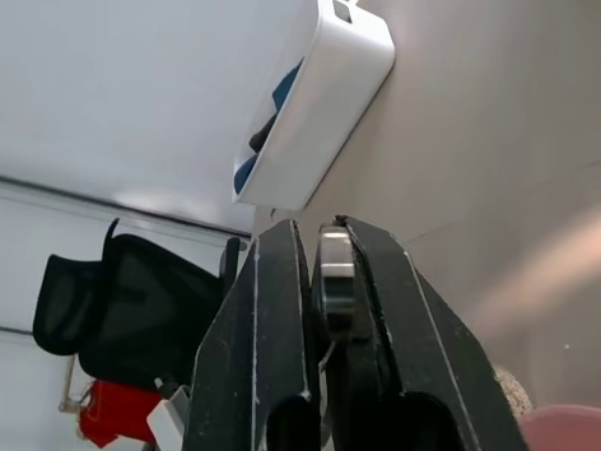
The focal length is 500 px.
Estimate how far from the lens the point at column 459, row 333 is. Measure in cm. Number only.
6.8
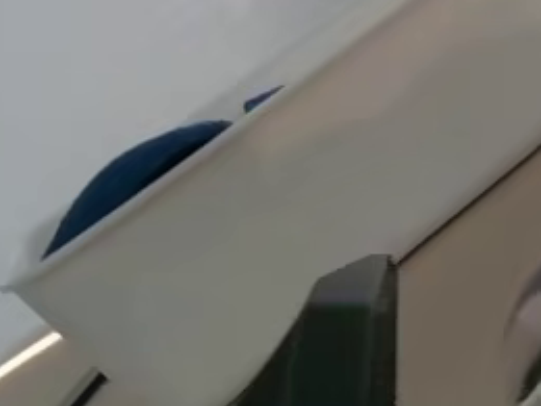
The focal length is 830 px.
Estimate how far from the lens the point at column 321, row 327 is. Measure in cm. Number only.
7.5
